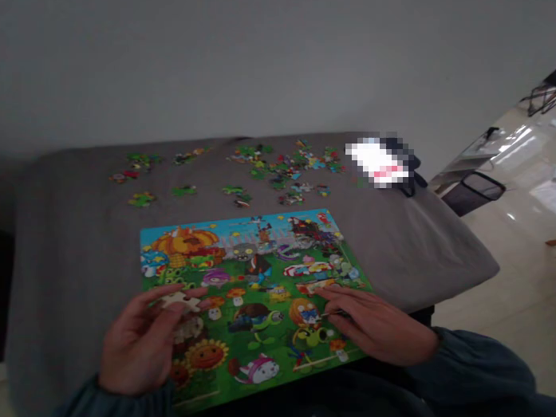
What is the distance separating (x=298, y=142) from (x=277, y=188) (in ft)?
0.607

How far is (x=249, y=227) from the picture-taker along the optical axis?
0.421m

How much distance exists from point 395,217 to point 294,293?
273mm

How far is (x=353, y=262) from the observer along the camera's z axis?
15.23 inches

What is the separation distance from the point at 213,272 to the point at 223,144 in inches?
13.79

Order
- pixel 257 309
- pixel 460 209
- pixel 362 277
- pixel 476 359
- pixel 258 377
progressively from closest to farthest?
pixel 476 359
pixel 258 377
pixel 257 309
pixel 362 277
pixel 460 209

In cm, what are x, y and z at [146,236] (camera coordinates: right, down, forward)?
(-18.8, 5.6, 39.0)

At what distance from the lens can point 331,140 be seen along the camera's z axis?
60.8 cm

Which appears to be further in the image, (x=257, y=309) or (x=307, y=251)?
(x=307, y=251)

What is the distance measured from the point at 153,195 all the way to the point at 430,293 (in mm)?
487

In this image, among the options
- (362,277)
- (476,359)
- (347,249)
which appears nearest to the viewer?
(476,359)

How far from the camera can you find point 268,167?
52.7cm

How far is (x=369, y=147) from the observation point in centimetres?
58.8

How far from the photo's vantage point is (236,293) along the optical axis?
0.335 m

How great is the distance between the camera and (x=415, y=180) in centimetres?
52.5

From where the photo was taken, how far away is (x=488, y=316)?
1092mm

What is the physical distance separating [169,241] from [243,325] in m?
0.190

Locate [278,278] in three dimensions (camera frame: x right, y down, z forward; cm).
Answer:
(0.2, 13.3, 35.6)

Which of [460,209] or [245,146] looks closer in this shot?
[245,146]

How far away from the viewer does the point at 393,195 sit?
0.506 metres

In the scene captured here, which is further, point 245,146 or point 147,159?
point 245,146

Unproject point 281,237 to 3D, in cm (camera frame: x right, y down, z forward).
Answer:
(0.7, 6.2, 40.9)

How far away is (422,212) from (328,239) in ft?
0.739
